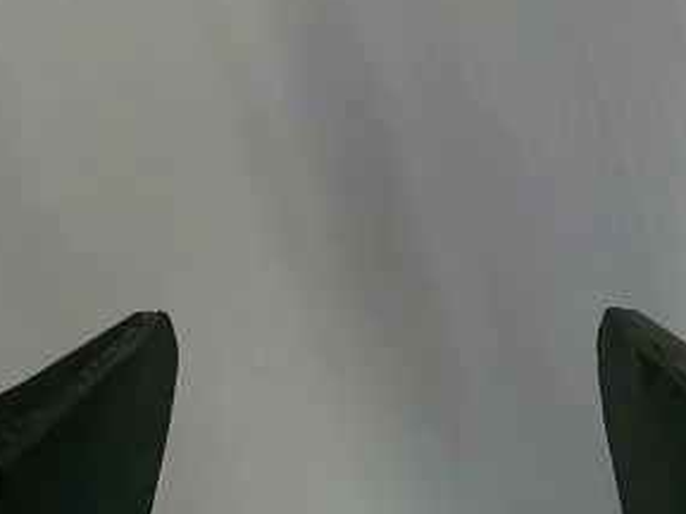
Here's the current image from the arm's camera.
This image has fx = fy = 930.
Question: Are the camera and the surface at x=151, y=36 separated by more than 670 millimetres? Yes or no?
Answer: no

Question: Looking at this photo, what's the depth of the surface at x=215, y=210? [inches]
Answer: 12 inches

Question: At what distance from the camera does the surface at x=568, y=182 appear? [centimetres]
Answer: 26 centimetres

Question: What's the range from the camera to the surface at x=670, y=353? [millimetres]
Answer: 118 millimetres

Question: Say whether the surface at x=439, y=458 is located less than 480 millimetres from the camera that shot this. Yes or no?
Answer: yes

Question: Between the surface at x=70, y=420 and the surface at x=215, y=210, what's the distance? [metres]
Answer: 0.20 metres

